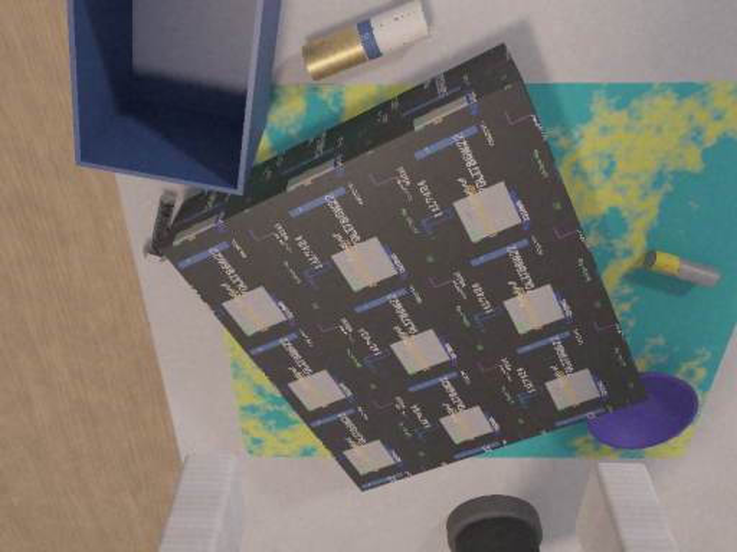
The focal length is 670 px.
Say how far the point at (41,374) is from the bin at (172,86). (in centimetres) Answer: 132.7
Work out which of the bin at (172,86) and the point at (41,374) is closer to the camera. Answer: bin at (172,86)
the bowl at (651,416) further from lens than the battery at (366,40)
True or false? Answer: true
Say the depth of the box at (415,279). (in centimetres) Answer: 41.0
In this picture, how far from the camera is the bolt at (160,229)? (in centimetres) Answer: 44.8
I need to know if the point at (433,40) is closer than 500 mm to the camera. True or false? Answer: true
